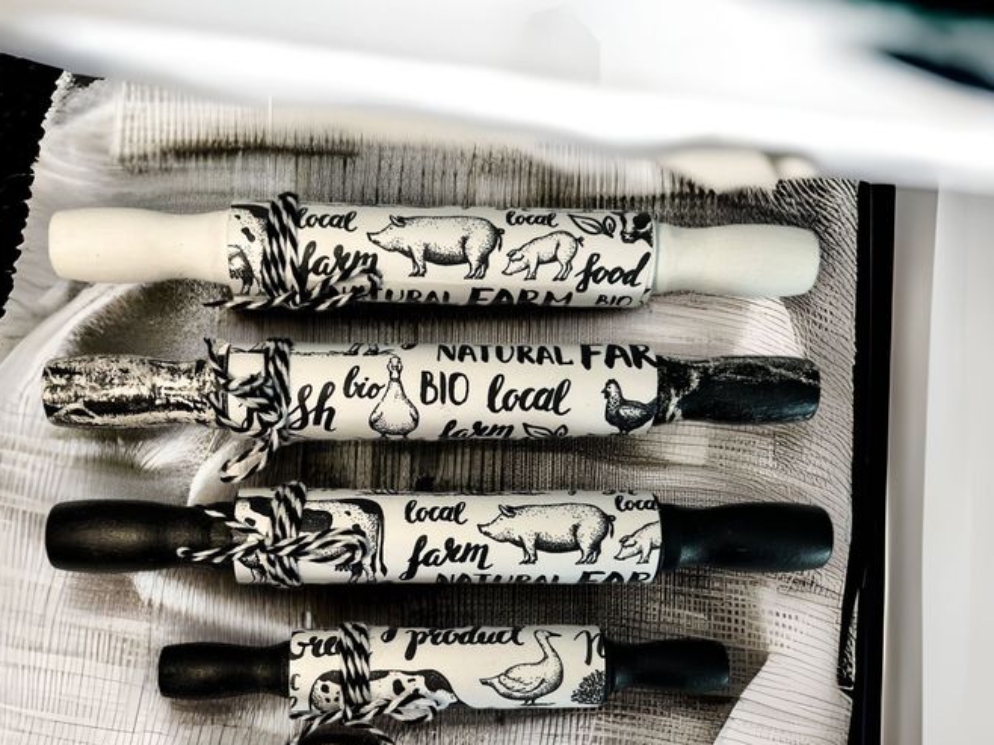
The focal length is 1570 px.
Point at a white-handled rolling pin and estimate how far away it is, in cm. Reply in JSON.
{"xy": [429, 256], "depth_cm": 36.1}
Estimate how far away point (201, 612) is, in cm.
37.4
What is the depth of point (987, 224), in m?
0.356
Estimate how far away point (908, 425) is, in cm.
39.5
